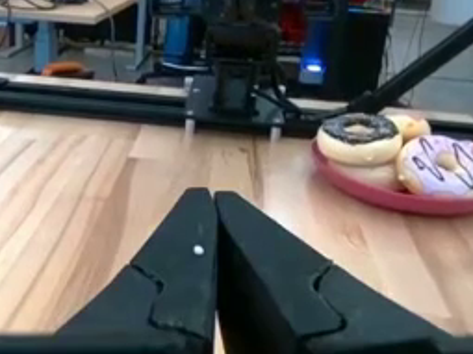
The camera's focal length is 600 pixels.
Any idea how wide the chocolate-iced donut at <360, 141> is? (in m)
approx. 0.079 m
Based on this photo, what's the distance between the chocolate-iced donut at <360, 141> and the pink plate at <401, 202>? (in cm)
approx. 7.2 cm
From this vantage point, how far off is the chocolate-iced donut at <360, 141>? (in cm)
approx. 58.5 cm
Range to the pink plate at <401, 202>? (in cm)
approx. 54.4 cm
